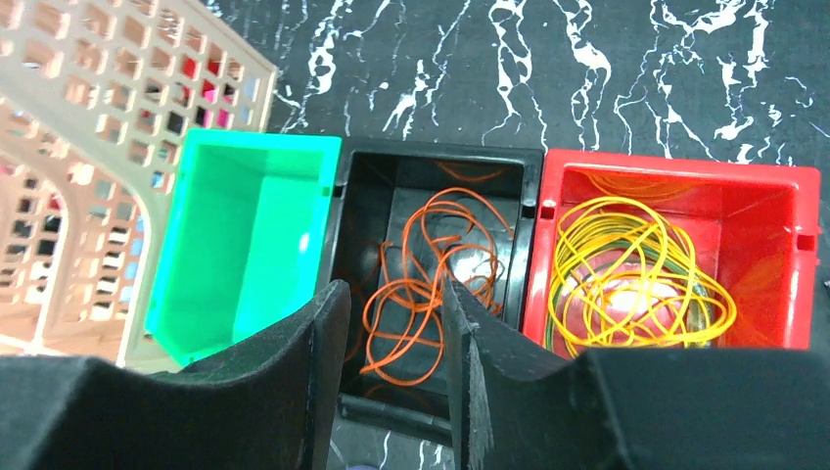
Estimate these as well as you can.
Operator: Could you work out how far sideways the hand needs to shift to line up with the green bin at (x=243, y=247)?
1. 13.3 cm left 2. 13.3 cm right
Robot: 1
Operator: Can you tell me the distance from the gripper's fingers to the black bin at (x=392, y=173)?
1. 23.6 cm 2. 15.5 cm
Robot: 2
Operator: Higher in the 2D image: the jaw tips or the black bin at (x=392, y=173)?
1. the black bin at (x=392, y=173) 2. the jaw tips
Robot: 1
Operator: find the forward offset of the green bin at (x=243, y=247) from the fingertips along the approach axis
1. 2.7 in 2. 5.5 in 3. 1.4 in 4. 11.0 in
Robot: 2
